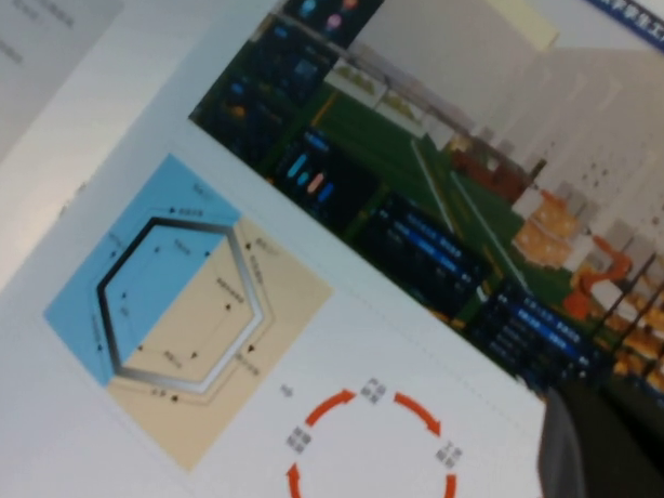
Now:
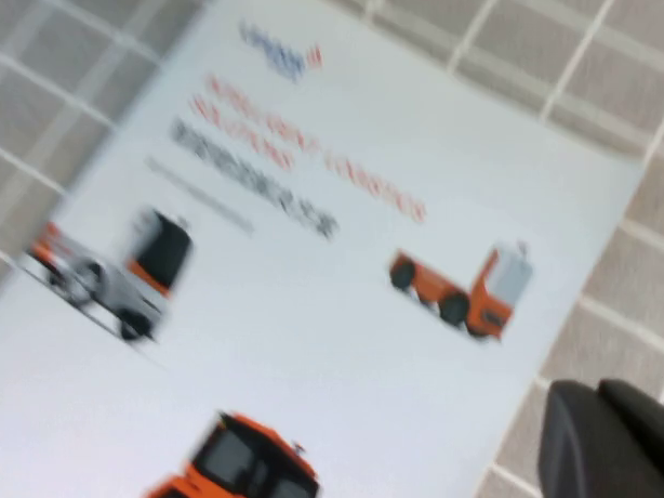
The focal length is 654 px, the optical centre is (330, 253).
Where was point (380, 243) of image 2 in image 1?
out of view
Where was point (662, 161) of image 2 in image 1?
out of view
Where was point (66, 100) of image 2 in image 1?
out of view
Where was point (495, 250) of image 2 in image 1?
out of view
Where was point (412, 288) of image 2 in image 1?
out of view
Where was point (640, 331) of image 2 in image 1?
out of view
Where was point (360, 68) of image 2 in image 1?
out of view
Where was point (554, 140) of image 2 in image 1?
out of view
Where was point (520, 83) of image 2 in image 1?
out of view
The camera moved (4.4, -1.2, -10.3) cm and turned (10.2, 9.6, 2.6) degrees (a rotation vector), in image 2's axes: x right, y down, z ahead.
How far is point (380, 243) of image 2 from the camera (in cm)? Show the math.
In image 1: out of view, so can't triangulate
Depth ≈ 28.7 cm
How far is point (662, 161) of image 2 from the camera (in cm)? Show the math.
In image 1: out of view, so can't triangulate
Depth ≈ 29.2 cm
